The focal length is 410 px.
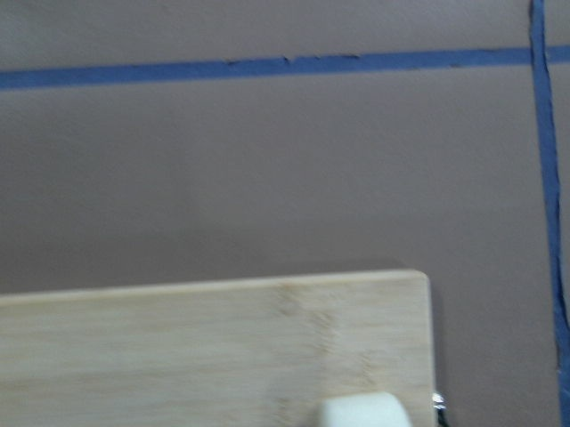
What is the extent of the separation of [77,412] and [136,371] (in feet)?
0.105

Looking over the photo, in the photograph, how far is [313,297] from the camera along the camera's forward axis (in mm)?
192

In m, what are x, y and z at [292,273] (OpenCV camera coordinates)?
(0.004, 0.029, 0.208)

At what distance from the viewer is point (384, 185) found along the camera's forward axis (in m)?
0.214

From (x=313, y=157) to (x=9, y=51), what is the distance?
162 millimetres

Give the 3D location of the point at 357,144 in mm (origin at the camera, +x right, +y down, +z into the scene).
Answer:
(37, -37, 215)

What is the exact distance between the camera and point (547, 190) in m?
0.219

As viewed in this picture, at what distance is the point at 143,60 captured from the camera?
0.690ft

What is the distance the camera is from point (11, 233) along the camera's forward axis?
7.94 inches

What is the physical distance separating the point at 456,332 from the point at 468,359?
0.050ft

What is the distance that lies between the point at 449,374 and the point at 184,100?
193 mm

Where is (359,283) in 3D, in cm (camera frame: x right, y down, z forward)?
(3.5, 3.2, 19.4)

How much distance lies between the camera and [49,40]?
0.208 m

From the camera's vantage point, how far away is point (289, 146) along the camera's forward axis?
21.3 cm

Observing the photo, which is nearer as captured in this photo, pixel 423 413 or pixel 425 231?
pixel 423 413

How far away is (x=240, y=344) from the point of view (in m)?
0.190

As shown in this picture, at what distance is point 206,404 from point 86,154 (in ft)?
0.439

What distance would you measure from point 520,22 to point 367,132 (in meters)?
0.105

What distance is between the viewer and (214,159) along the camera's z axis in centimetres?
21.0

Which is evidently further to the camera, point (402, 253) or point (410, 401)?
point (402, 253)

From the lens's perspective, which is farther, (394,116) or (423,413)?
(394,116)
